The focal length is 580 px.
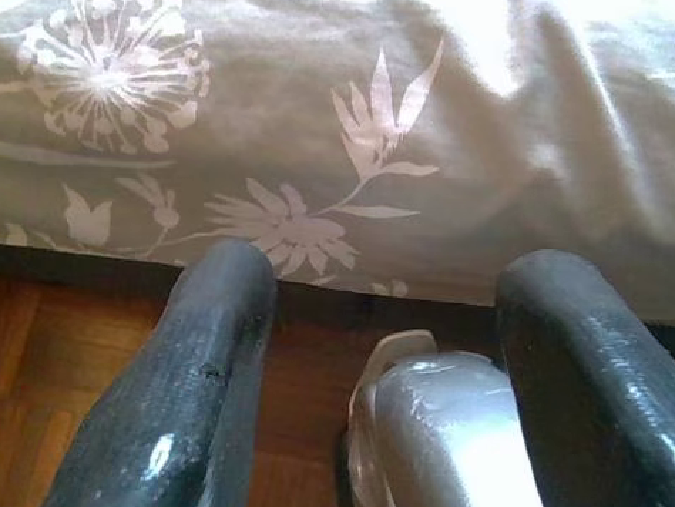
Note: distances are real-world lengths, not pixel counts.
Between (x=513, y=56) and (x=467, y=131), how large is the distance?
3.7 cm

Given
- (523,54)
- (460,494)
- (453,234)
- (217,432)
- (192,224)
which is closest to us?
(217,432)

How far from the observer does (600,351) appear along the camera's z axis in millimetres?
68

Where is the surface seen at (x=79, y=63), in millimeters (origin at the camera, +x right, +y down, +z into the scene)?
(-116, -85, 257)

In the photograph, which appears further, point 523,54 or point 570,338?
point 523,54

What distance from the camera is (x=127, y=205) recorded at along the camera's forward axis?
31.6 centimetres

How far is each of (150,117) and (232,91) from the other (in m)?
0.041

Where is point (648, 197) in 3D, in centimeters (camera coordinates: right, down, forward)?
(13.7, -2.5, 25.0)

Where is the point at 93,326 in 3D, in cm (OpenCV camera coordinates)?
(-27.9, 8.4, 65.6)

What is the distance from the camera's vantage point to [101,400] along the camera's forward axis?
6.5 centimetres

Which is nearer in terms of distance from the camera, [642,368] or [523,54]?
[642,368]

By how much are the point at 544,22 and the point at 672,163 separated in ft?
0.269

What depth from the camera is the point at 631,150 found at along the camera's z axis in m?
0.244

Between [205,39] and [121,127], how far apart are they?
0.188 feet

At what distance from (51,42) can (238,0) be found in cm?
8.6

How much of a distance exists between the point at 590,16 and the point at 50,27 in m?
0.237

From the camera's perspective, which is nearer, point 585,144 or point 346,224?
point 585,144

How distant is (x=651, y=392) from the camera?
0.062 m

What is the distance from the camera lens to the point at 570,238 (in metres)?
0.269

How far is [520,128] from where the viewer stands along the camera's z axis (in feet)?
0.808

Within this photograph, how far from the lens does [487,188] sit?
0.850 ft

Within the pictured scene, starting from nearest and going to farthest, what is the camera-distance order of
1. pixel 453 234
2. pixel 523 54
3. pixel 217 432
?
pixel 217 432 → pixel 523 54 → pixel 453 234

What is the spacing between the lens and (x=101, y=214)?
1.063 feet
